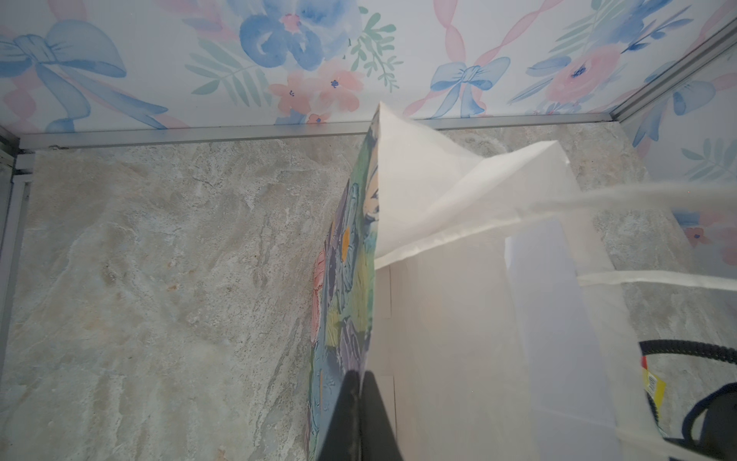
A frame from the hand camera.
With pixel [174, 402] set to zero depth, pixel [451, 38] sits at 100 millimeters.
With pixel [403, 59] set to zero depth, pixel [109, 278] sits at -86 millimeters.
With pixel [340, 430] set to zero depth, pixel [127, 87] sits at 263 millimeters.
